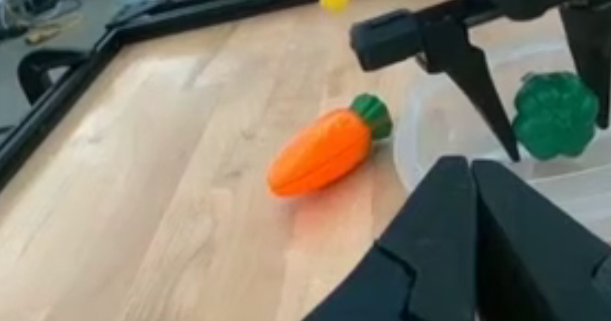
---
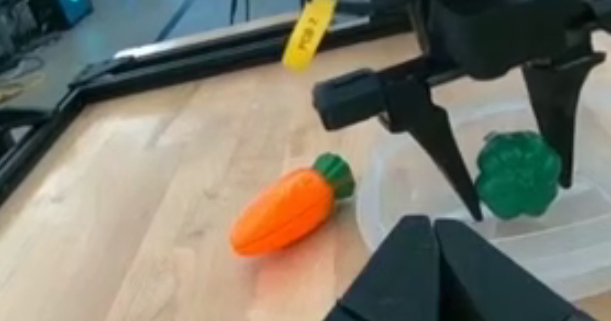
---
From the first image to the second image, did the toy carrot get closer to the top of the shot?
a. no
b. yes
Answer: a
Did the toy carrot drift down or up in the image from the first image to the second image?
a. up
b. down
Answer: b
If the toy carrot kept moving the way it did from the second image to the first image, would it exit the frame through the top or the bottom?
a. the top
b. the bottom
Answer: a
